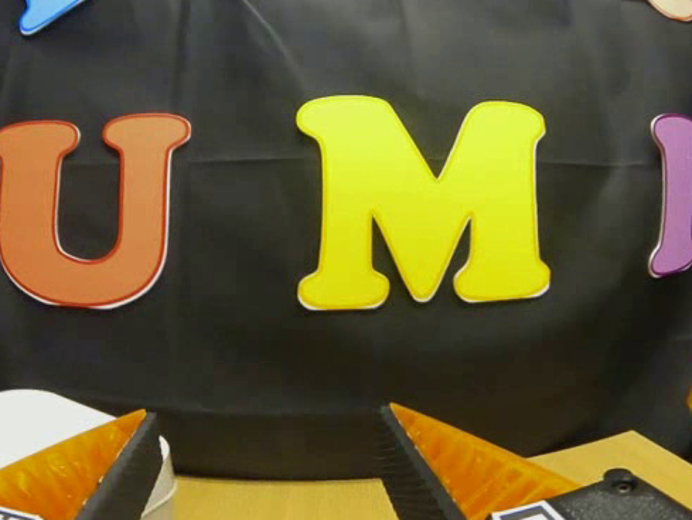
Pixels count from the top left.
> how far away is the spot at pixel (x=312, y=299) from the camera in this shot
about 559 millimetres
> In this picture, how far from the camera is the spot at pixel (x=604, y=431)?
about 657 millimetres
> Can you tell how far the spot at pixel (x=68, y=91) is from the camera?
about 532 millimetres
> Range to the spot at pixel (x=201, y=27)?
about 552 millimetres
